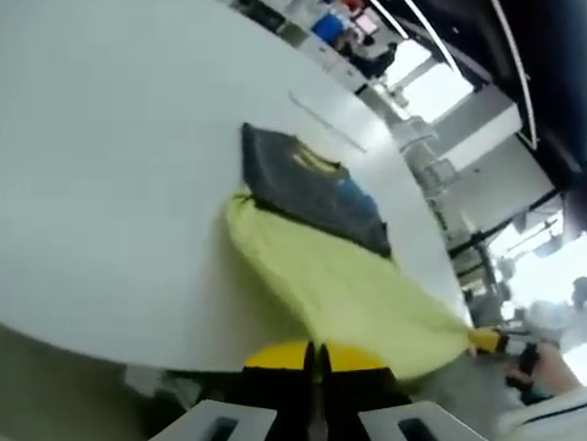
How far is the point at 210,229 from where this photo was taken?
0.26 meters

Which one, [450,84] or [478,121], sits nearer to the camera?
[478,121]

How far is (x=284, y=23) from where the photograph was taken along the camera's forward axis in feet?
8.60

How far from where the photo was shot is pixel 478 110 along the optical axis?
133.73 inches

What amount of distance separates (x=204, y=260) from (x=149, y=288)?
2.47 inches

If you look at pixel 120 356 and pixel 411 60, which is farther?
pixel 411 60

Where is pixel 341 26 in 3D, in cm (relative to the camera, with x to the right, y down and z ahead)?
(42.0, -192.7, 200.2)

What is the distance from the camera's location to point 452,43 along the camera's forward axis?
3822 mm

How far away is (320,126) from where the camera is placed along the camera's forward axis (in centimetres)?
62.0

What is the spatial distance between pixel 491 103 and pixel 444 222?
2664mm

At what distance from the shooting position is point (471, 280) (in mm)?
1914

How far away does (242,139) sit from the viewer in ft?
1.22

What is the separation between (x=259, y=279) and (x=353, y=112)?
2.924ft

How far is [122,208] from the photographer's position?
19.8 centimetres

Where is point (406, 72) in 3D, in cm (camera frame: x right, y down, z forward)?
(327.5, -448.2, 630.1)

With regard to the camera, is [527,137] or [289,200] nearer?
[289,200]

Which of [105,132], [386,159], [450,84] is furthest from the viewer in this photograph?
[450,84]

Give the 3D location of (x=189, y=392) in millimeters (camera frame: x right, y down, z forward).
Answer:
(-84, 132, 158)

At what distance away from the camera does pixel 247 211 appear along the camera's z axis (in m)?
0.28

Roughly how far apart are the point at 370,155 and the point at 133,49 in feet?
2.33

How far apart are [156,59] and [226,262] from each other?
0.37m

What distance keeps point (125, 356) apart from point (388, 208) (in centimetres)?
63.3

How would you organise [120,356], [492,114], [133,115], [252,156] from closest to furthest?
[120,356] < [133,115] < [252,156] < [492,114]
